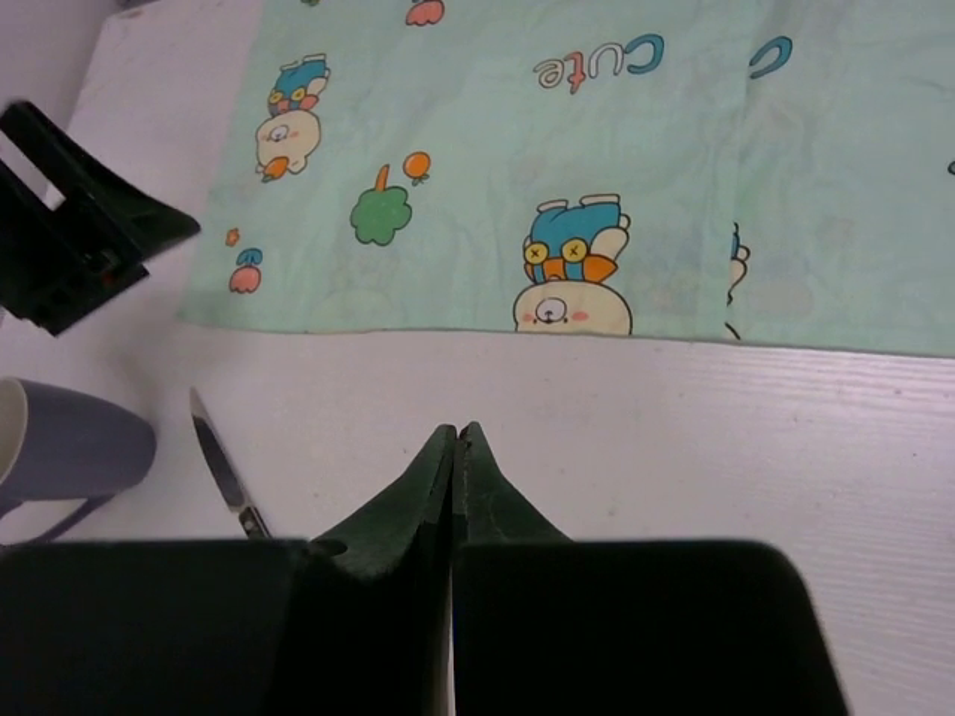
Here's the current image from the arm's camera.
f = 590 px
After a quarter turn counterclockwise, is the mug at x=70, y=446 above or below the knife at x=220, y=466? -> below
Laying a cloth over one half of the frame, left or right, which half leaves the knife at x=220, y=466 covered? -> left
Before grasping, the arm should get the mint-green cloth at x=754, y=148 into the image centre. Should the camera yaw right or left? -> right
